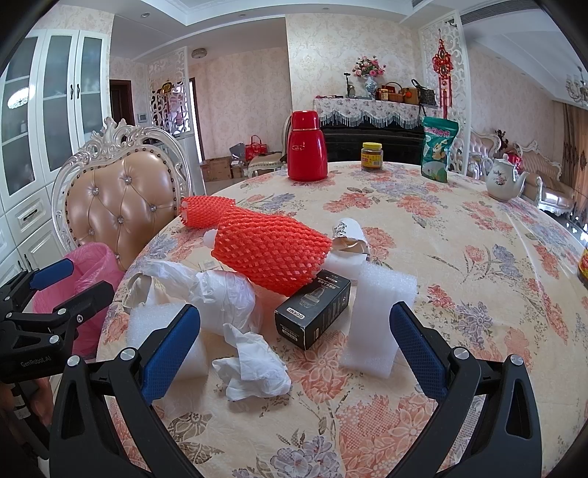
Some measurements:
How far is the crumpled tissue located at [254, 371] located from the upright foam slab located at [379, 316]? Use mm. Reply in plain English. Around 112 mm.
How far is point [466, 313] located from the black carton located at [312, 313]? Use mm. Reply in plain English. Around 202 mm.
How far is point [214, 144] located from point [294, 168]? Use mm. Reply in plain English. Around 3851 mm.
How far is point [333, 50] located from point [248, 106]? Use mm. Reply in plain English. Around 1992 mm.
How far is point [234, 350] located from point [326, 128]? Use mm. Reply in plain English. Around 2469 mm.
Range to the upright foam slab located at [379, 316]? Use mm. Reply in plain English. Somewhere near 173 mm.
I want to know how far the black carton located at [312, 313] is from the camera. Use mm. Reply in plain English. About 207 mm from the camera.
